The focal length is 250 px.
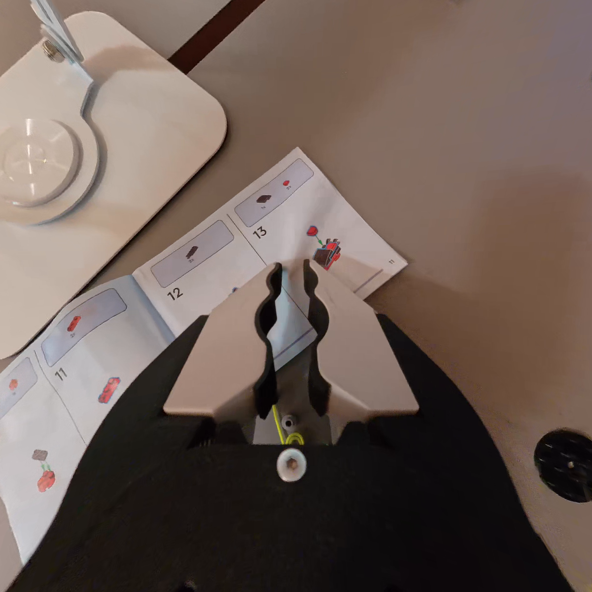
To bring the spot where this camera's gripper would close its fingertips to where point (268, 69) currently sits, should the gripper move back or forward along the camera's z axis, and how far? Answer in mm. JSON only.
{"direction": "forward", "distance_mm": 22}

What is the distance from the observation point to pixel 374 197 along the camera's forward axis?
0.16m

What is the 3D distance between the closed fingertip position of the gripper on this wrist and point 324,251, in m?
0.02

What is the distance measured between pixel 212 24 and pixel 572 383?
1.075 ft

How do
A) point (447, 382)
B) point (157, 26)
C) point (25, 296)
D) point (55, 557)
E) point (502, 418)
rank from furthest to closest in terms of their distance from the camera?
1. point (157, 26)
2. point (25, 296)
3. point (502, 418)
4. point (447, 382)
5. point (55, 557)

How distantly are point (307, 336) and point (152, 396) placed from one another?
9.1 cm

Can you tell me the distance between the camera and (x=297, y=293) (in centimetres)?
15.0

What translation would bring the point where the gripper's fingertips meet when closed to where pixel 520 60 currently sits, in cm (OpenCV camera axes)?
(14.7, -14.0, 1.0)

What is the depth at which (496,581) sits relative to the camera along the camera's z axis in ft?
0.12

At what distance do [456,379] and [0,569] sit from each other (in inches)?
10.77

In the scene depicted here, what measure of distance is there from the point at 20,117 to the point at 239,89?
6.10 inches

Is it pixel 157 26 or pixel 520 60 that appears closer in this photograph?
pixel 520 60

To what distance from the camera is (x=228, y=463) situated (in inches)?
1.98

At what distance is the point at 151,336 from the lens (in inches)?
5.65

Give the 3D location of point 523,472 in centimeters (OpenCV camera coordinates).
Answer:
(11.7, 9.1, 12.8)

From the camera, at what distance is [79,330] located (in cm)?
13.8

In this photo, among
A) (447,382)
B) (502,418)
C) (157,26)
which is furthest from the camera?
(157,26)

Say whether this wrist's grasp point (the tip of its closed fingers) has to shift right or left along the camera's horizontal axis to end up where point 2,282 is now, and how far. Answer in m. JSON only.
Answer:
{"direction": "left", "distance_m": 0.189}

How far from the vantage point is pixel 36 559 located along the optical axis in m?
0.04

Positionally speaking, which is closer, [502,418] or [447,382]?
[447,382]

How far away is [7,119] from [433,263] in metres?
0.30

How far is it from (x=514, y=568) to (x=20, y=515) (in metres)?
0.22

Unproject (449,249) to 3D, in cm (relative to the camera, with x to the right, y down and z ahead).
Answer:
(9.1, -2.8, 14.8)

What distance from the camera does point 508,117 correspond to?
6.21 inches

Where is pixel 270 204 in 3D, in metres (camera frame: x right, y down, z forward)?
(-0.016, -0.059, 0.160)

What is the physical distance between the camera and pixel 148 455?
0.180 feet

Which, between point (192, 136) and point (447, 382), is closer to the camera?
point (447, 382)
